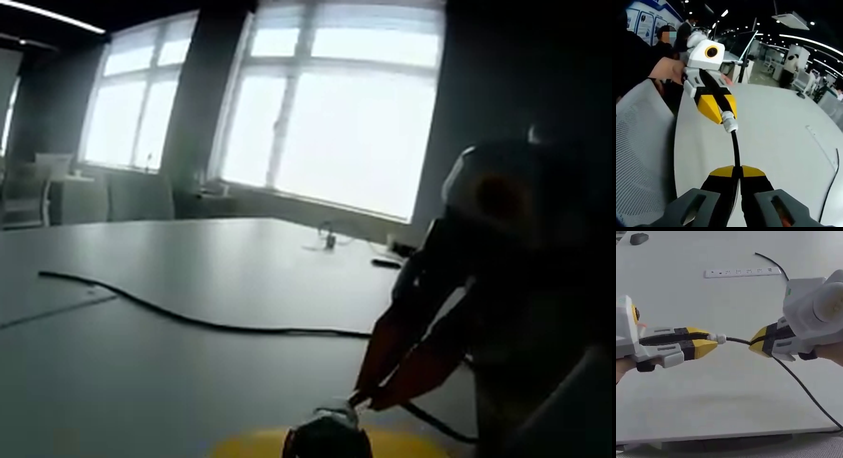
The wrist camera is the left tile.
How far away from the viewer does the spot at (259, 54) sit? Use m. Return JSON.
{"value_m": 2.94}
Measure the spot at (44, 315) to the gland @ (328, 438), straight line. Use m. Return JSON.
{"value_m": 0.49}
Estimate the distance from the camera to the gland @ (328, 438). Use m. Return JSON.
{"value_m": 0.10}
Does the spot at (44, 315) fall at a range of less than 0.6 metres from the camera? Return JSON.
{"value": true}
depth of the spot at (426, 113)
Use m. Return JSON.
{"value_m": 2.33}
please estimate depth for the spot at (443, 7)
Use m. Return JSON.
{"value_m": 2.22}
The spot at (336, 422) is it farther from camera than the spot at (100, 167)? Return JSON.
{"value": false}
